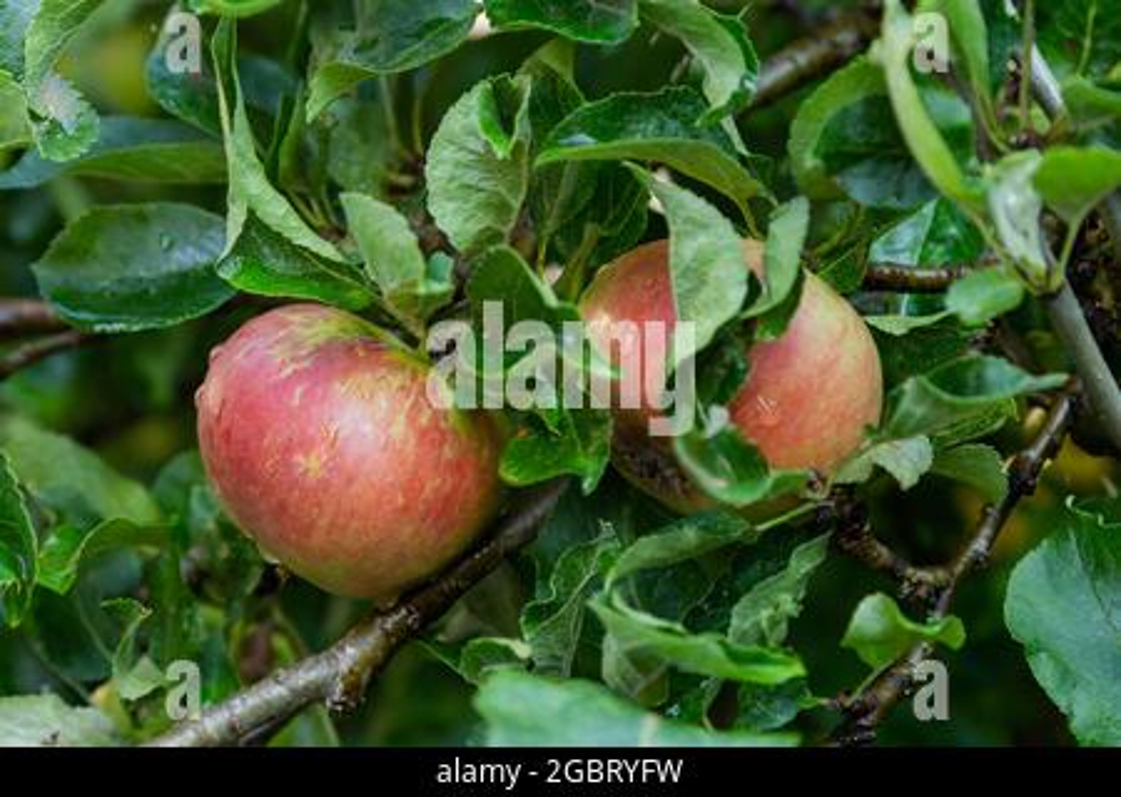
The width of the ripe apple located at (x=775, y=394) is 7.5 cm.
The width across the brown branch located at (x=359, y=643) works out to 1.3 cm.
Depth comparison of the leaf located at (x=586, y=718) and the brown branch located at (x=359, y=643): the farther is the brown branch.
